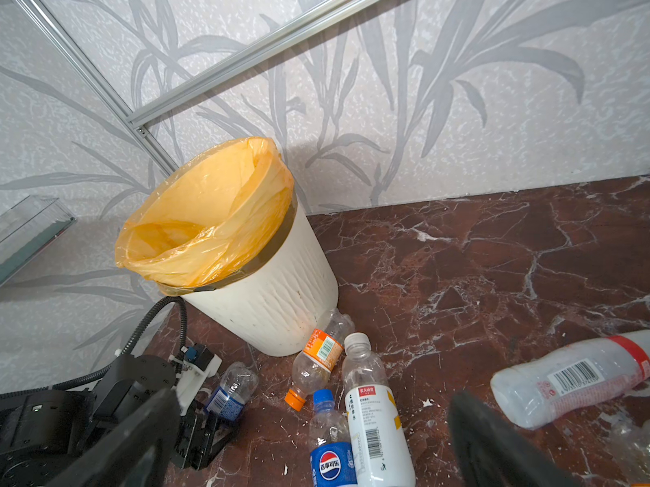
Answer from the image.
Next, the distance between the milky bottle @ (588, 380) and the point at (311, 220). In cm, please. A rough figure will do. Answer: 59
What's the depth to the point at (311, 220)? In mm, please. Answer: 764
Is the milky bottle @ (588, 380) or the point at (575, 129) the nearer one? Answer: milky bottle @ (588, 380)
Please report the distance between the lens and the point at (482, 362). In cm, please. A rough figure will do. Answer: 39
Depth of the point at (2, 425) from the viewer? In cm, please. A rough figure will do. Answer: 25
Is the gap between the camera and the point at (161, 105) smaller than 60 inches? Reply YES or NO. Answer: YES.
